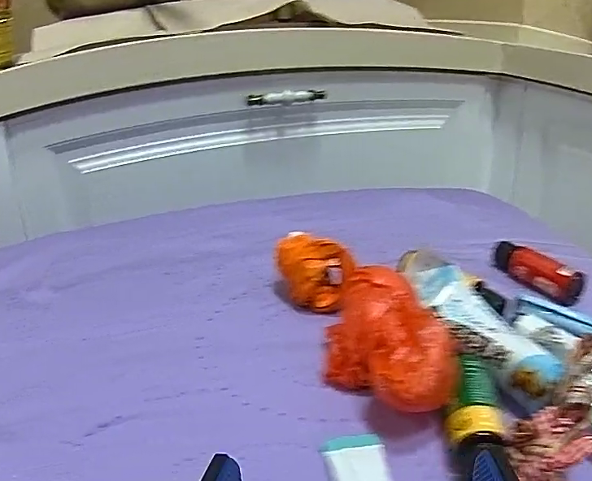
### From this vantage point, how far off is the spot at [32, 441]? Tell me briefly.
20.5 cm, roughly.

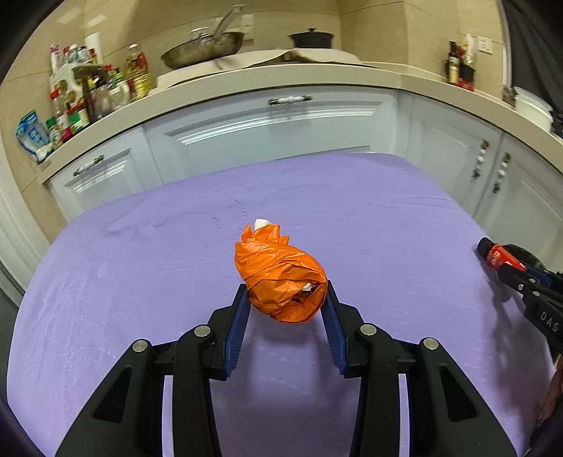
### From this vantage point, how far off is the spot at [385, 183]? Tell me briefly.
28.1 cm, roughly.

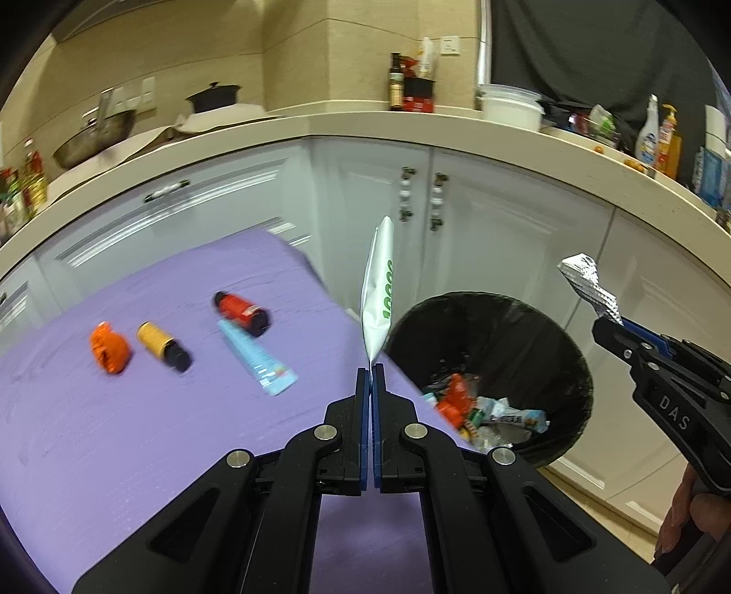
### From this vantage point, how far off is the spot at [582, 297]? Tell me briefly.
15.8 cm, roughly.

